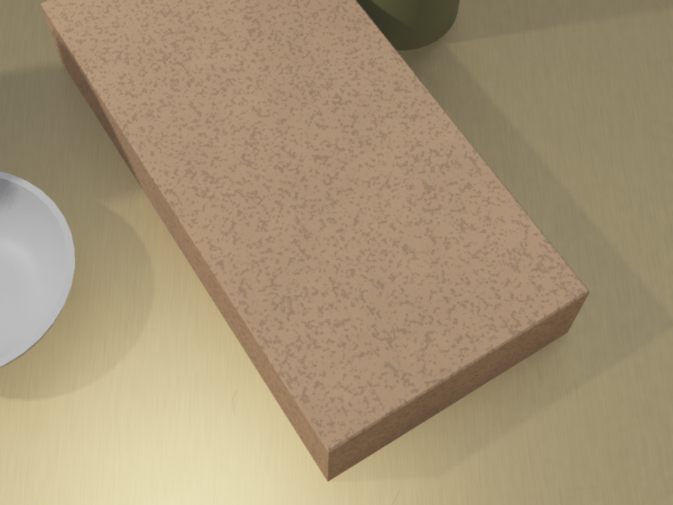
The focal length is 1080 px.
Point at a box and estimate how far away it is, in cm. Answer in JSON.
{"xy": [321, 206], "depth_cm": 44.0}
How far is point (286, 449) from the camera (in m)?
0.441
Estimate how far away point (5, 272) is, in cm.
47.0
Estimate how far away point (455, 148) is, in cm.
45.4
